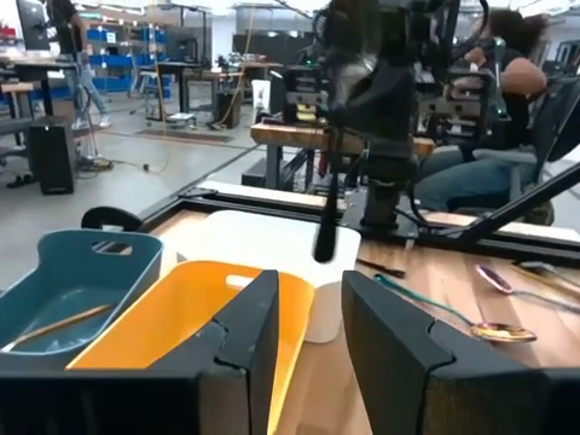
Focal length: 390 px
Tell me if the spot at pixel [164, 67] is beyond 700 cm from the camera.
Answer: no
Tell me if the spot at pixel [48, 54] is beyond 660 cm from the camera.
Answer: no
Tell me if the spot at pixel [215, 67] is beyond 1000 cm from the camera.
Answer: no
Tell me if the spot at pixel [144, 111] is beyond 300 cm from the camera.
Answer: yes
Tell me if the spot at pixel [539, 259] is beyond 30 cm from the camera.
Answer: yes
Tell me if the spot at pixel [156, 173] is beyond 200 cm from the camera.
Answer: yes
